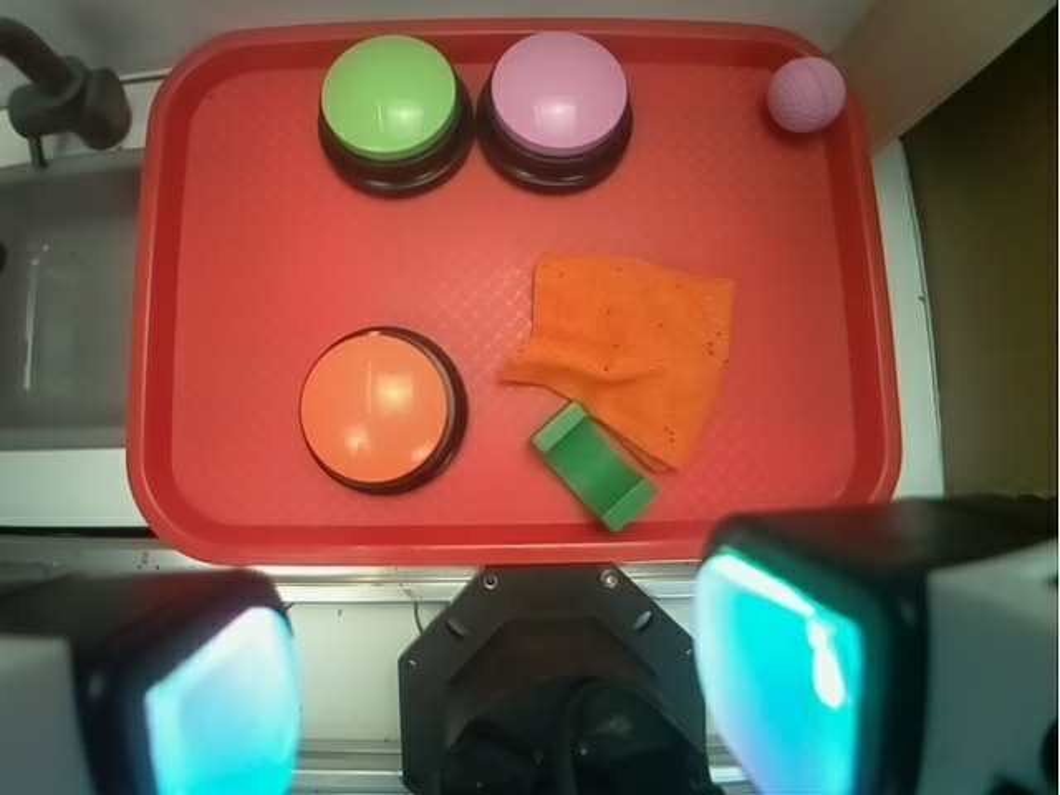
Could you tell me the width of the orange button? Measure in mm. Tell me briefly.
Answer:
Looks like 78 mm.
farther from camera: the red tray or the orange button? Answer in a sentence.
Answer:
The red tray is further.
